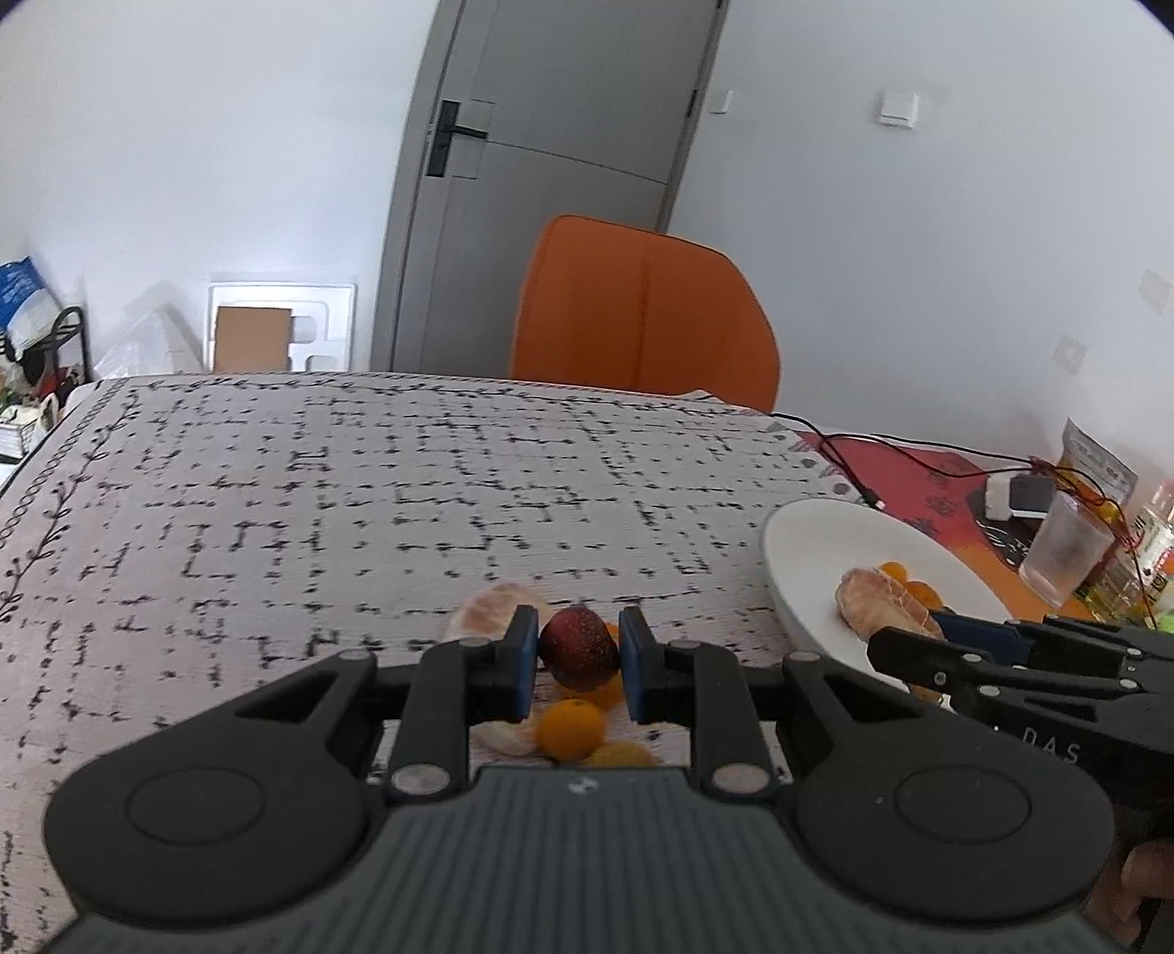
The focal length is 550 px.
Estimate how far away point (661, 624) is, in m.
0.27
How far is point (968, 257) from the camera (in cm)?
74.6
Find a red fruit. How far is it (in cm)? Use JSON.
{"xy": [577, 647], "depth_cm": 13.0}
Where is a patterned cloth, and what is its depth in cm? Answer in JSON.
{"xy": [197, 538], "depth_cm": 23.0}
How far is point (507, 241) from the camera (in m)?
1.54
